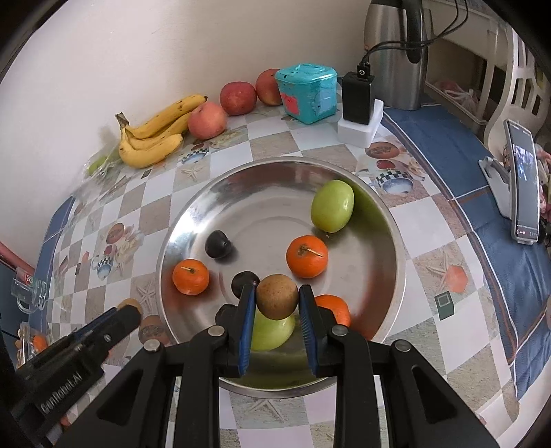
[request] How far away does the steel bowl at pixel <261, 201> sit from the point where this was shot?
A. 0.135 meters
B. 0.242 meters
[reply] B. 0.242 meters
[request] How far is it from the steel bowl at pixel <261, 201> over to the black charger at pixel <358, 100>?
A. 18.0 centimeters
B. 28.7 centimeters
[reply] A. 18.0 centimeters
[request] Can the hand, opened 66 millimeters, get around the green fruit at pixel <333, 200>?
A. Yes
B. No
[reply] A. Yes
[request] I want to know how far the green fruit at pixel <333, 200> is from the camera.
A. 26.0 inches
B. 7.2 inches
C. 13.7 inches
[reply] B. 7.2 inches
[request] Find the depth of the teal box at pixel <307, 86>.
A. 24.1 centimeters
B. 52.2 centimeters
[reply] A. 24.1 centimeters
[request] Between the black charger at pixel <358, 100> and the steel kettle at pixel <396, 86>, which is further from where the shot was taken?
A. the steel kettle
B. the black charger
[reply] A. the steel kettle
